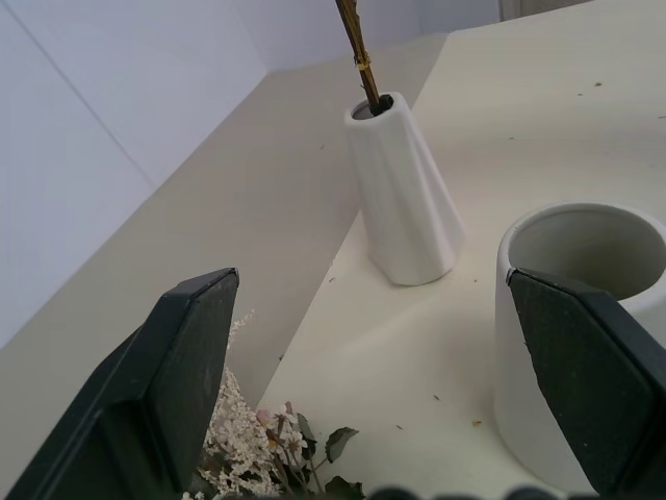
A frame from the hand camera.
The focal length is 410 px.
- Looking at the vase, how wide is it (meters)? Format: JSON
- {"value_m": 0.060}
- Measure the vase for me, longest side. (in meters) Format: JSON
- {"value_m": 0.150}
